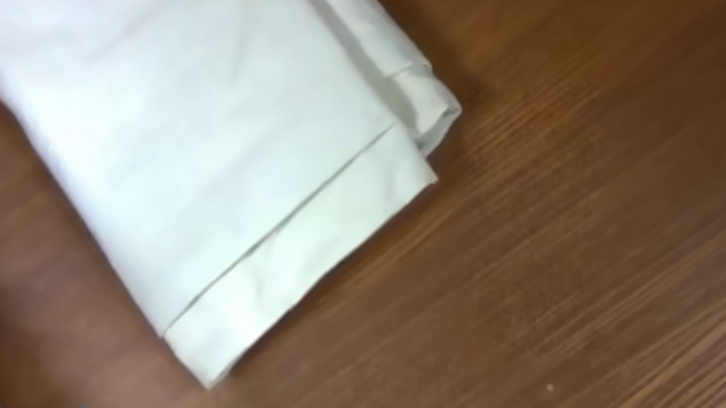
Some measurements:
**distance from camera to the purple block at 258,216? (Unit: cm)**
Not in view

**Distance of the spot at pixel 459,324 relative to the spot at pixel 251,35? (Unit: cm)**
17.2

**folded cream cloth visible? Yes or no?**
Yes

